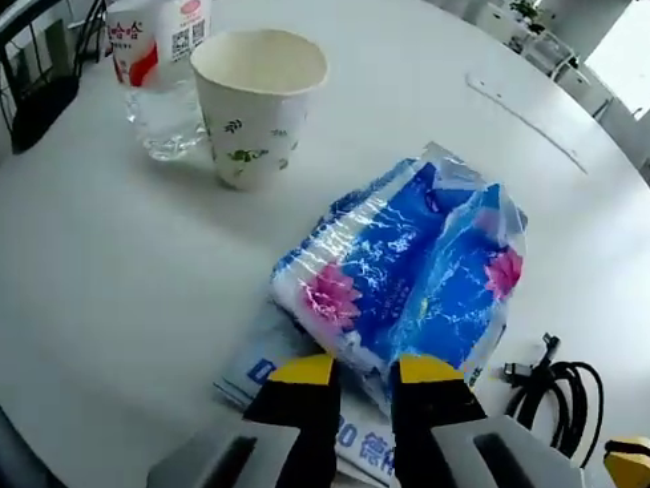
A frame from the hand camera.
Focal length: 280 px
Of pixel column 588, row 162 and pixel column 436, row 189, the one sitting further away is pixel column 588, row 162.
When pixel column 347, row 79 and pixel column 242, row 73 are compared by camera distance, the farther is pixel column 347, row 79.
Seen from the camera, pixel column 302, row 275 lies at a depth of 0.126 metres.
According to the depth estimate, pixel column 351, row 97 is 0.238 metres from the camera.
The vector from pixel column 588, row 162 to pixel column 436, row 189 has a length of 0.512 metres.
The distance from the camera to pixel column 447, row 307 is 0.132 metres.
